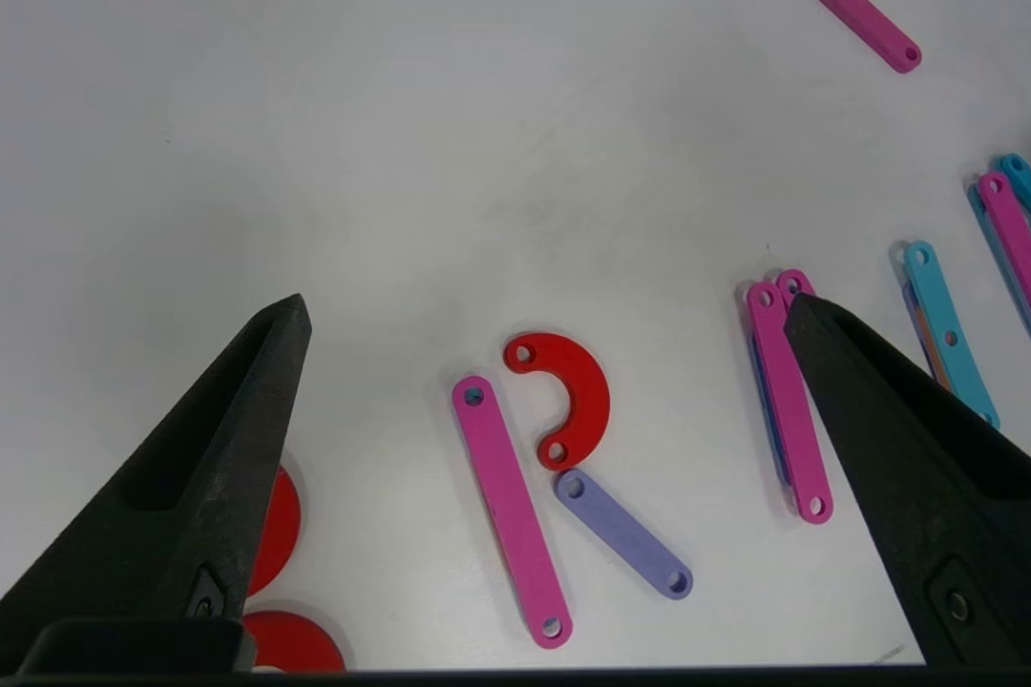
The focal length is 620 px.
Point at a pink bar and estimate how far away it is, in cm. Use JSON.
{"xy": [492, 449], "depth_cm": 28.9}
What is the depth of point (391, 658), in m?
0.275
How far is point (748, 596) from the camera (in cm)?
31.6
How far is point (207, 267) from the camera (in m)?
0.284
